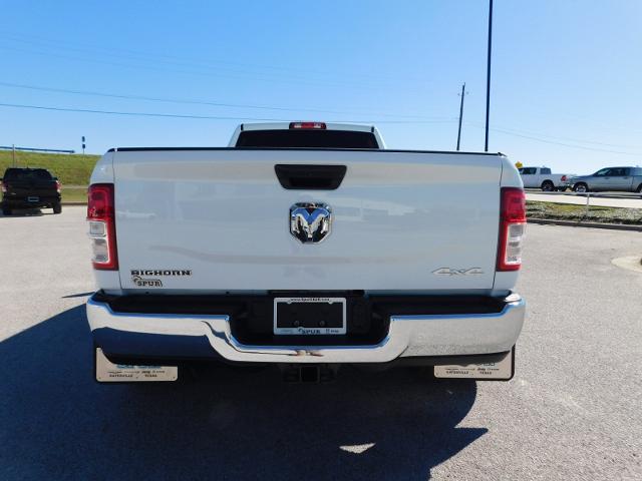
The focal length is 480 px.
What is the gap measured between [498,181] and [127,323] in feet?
6.48

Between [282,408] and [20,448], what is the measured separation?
1.45 meters

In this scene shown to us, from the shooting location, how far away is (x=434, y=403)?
3178 millimetres

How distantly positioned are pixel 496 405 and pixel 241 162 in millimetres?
2254

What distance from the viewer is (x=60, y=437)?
2688mm

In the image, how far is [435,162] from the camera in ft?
7.95

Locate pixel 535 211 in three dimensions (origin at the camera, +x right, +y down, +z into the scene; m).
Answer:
(8.16, -1.09, 18.36)

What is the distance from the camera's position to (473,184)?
243cm

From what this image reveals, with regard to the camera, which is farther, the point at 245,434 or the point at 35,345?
the point at 35,345

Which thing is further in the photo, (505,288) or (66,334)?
(66,334)

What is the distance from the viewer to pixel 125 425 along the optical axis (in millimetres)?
2844

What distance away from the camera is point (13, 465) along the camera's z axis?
241 cm

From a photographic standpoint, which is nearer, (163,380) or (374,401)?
(163,380)

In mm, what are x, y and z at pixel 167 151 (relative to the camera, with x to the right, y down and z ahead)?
(-764, -440, 2391)

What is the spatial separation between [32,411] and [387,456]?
218 cm

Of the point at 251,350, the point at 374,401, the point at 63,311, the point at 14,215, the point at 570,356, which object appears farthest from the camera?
the point at 14,215

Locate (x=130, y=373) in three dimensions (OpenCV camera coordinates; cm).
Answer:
(-105, 73, 265)

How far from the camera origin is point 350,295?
8.14ft

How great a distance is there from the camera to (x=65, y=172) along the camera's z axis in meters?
66.5

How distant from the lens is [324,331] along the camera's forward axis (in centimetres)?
248

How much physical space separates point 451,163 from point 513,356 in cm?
124

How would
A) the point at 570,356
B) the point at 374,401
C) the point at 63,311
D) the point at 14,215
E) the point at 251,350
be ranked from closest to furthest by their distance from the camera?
1. the point at 251,350
2. the point at 374,401
3. the point at 570,356
4. the point at 63,311
5. the point at 14,215

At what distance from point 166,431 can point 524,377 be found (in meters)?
2.56
